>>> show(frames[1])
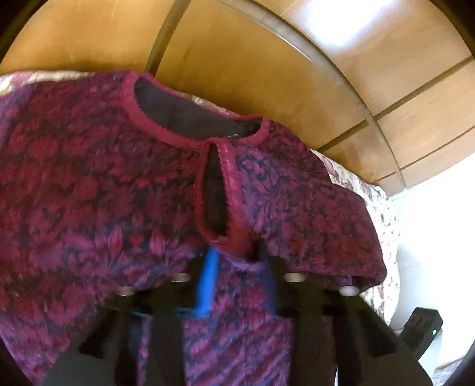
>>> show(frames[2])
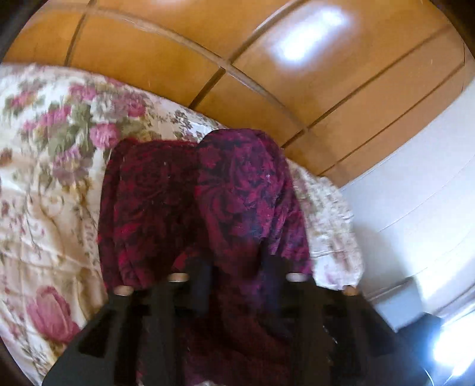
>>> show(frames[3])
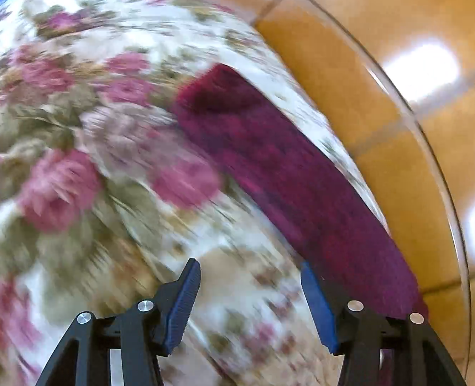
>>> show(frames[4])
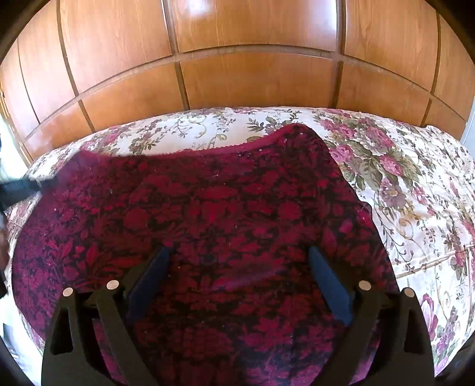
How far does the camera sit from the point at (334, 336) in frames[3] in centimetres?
It's roughly 5.8cm from the lens.
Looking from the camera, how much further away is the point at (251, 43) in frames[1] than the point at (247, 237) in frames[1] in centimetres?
My estimate is 6.6cm.
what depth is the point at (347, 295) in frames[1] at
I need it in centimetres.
The depth is 6.2cm.
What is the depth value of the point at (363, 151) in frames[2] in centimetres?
The depth is 83.7cm.
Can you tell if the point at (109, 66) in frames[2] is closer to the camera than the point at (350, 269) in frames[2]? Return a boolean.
true
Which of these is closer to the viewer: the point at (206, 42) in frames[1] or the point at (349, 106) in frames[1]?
Should be the point at (206, 42) in frames[1].
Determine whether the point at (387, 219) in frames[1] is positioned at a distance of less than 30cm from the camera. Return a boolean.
false
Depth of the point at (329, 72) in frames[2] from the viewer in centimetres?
Around 40.8cm.
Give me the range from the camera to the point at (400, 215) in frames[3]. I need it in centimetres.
39.4cm or so.
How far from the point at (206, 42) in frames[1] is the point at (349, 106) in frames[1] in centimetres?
I get 29.5cm.
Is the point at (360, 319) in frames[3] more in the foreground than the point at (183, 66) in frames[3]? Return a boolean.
true
